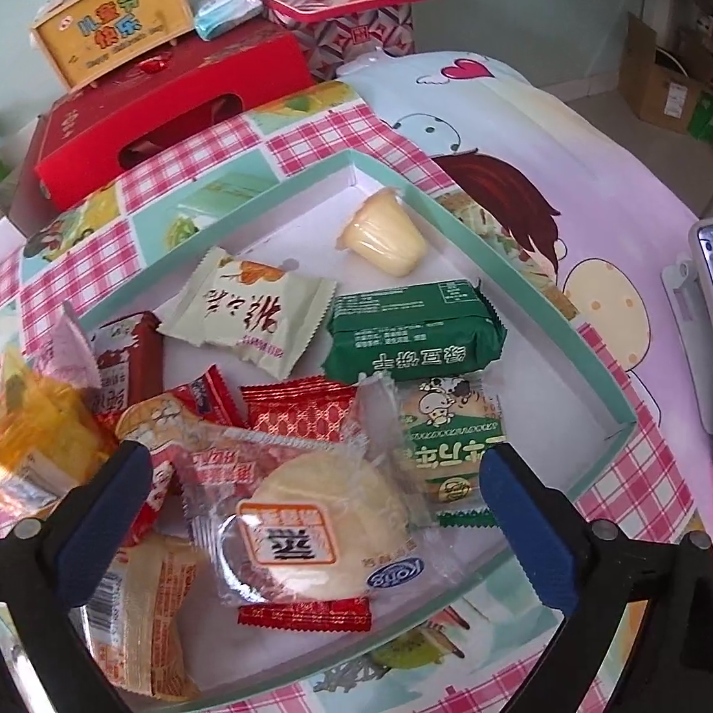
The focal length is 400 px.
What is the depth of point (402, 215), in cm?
20.1
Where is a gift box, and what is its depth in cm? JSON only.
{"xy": [176, 112], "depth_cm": 37.6}
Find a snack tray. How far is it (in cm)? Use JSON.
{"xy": [552, 319], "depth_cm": 16.3}
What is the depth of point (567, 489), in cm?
14.0
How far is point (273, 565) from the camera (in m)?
0.118
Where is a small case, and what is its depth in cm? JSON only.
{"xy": [115, 24], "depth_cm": 36.7}
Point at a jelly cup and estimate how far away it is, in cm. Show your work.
Location: (387, 235)
Edge pixels: (355, 212), (423, 257)
Apparent size = √((423 − 355)² + (257 − 212)²) = 82 px
Actual size ≈ 4.3 cm
Distance = focal length × actual size ÷ apparent size = 400 × 4.3 ÷ 82 = 21.0 cm
